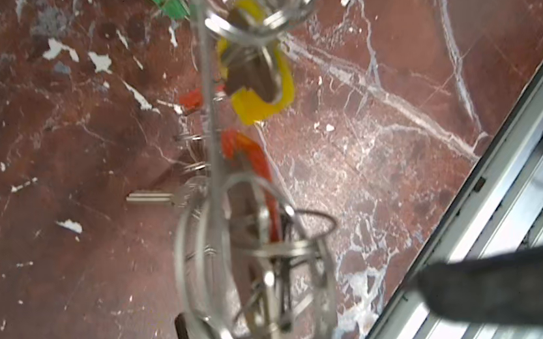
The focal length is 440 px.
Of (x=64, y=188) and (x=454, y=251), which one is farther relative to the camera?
(x=454, y=251)

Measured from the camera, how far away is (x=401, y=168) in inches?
11.26

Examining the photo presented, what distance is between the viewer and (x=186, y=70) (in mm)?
242

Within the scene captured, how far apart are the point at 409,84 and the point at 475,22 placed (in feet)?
0.209

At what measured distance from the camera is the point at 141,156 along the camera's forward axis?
0.237m

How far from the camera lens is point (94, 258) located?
0.232 m

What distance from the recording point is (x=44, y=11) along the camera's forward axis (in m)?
0.218

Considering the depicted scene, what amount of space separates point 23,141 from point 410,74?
0.231 meters

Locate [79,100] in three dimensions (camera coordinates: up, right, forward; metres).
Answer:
(0.035, -0.103, 0.226)

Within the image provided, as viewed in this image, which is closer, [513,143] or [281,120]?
[281,120]

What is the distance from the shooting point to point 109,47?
0.752ft

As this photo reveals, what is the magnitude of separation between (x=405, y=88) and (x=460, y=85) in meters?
0.042

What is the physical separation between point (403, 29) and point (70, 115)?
20.6cm

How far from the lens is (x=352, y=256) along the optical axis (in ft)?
0.914

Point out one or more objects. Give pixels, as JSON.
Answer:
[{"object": "keyring", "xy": [206, 84]}]

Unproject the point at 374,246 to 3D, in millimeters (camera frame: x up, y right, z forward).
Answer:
(-44, 63, 283)

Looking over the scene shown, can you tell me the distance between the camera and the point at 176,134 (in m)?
0.242

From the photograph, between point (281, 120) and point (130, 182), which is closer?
point (130, 182)
